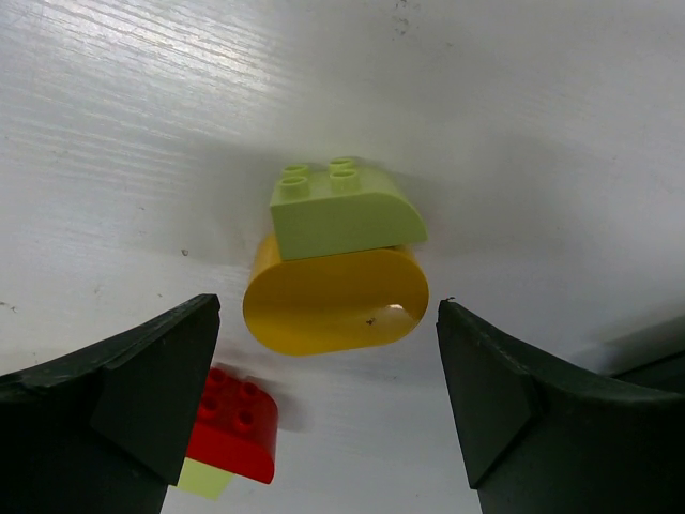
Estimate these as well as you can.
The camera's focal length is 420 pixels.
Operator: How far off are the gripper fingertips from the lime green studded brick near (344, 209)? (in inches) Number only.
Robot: 1.5
